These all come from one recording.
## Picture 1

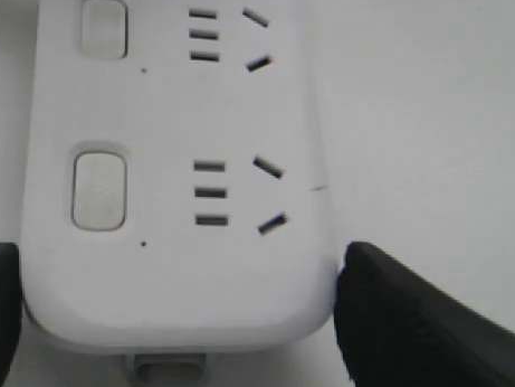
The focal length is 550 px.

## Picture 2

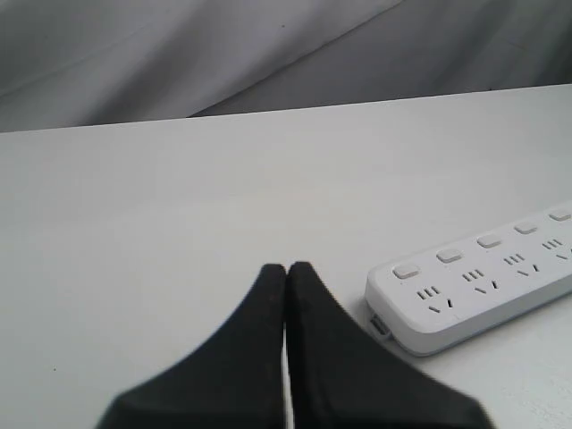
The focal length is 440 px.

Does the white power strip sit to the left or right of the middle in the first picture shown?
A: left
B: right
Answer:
A: left
